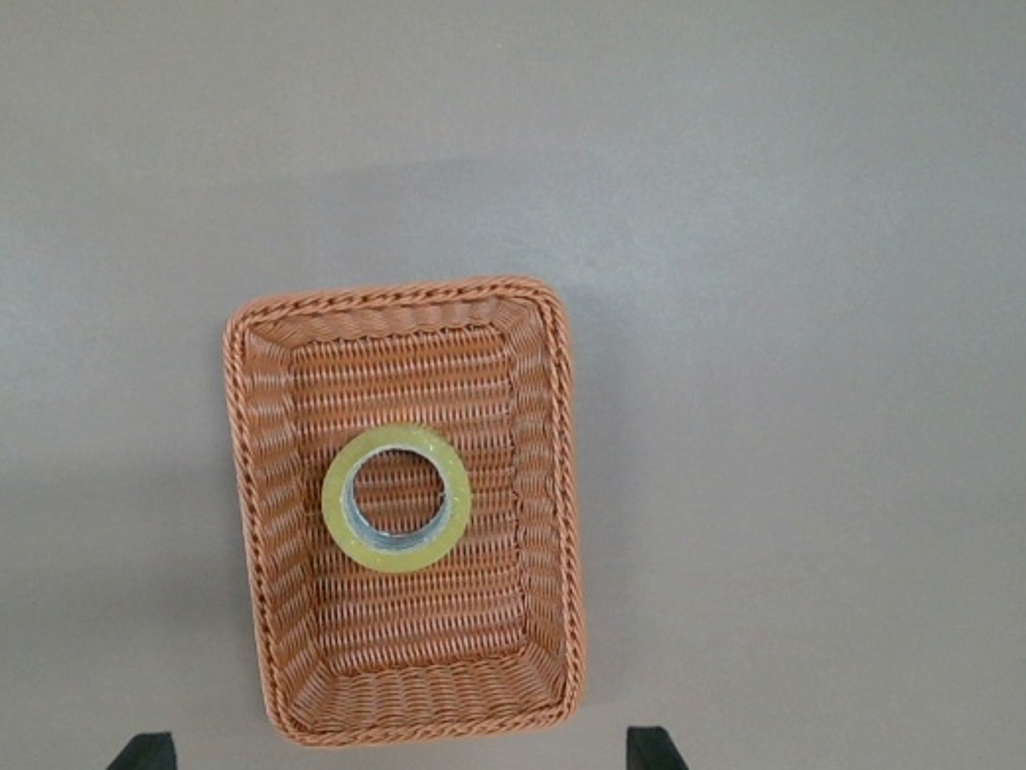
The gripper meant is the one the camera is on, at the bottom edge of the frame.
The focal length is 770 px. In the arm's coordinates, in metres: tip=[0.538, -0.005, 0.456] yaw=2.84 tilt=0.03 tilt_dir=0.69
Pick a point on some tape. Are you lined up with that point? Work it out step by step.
Tape: at (383, 551)
Going straight down, the gripper lands at: (442, 466)
Error right in the picture ≈ -0.044 m
Error up in the picture ≈ -0.064 m
Picture right, in the arm's axes = (cos(yaw), sin(yaw)) = (cos(2.84), sin(2.84)) = (-0.955, 0.297)
Picture up, in the arm's axes = (-sin(yaw), cos(yaw)) = (-0.297, -0.955)
Move = error right · picture right + error up · picture up = -0.044 · (-0.955, 0.297) + (-0.064) · (-0.297, -0.955) = (0.061, 0.048) m
Target = tip + move = (0.538, -0.005) + (0.061, 0.048) = (0.599, 0.043) m
Distance to move = √(0.061² + 0.048²) = 0.078 m
Lined up (within 0.02 m)? 0.078 ≥ 0.02, so no
